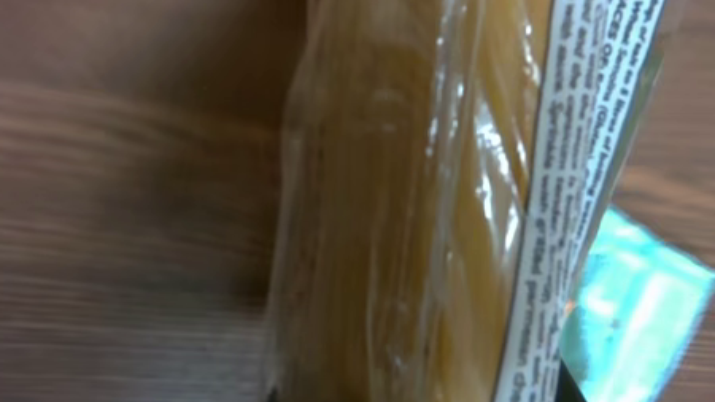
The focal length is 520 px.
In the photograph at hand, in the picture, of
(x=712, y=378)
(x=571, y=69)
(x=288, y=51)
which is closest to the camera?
(x=571, y=69)

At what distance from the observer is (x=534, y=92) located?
0.06m

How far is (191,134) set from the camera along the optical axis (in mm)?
227

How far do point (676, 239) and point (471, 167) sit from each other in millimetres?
255

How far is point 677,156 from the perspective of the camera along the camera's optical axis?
0.831 ft

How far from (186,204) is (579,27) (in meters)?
0.20

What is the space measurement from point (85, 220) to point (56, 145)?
0.03m

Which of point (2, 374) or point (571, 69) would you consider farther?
point (2, 374)

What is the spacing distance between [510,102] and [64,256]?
22.2 cm

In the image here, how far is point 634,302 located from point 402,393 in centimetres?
21.3

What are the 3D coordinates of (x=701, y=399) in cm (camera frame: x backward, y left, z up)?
(-27.5, -19.3, -11.2)

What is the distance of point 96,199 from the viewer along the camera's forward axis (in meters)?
0.23

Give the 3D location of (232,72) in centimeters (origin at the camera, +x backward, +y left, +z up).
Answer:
(-22.5, 5.3, 5.5)

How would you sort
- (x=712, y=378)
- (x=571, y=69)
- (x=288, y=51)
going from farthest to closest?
(x=712, y=378) → (x=288, y=51) → (x=571, y=69)

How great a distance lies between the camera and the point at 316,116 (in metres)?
0.07

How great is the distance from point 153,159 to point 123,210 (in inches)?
0.98

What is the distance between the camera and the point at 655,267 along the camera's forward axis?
23.6cm

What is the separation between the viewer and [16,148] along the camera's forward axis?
0.725ft

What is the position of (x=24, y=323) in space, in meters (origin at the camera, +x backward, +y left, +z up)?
(-0.231, 0.137, -0.050)

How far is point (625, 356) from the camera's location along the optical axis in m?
0.24

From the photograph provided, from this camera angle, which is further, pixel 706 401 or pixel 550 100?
pixel 706 401

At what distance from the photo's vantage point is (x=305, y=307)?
0.218ft
